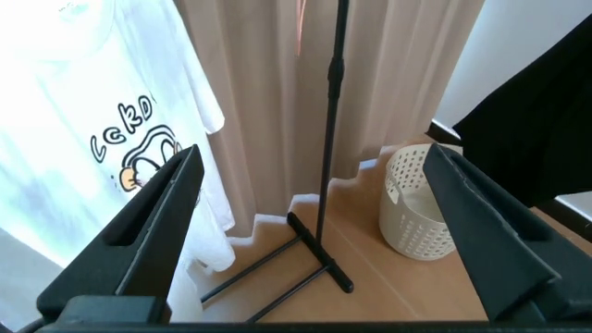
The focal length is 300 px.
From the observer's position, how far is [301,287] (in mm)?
1128

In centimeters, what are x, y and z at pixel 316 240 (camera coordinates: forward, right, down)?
(117.2, 9.4, 29.0)

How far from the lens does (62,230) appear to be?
1.155 feet

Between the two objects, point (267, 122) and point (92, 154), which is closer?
point (92, 154)

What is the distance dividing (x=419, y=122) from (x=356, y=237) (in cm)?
74.6

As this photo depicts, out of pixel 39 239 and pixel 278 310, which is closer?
pixel 39 239

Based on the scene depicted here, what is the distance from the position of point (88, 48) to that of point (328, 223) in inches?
43.47

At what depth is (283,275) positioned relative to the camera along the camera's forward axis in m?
1.17

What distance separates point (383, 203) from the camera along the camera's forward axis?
114.7 centimetres

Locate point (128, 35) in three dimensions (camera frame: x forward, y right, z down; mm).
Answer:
(454, -246, -195)

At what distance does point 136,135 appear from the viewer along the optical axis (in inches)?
18.65

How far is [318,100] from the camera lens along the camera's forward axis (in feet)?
3.37

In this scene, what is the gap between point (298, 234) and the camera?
1284 millimetres

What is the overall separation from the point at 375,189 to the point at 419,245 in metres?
0.41

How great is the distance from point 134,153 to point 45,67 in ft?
0.57

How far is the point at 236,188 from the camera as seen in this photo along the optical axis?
39.64 inches

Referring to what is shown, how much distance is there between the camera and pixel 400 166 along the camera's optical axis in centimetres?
125.0

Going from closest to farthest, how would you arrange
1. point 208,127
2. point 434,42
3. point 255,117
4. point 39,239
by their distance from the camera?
1. point 39,239
2. point 208,127
3. point 255,117
4. point 434,42

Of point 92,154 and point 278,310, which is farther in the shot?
point 278,310

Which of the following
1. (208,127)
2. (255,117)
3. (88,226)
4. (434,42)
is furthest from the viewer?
(434,42)

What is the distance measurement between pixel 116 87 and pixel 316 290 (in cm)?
96.7

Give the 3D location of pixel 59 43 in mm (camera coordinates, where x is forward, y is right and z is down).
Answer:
(349, -268, -141)

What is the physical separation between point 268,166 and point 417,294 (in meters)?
0.72
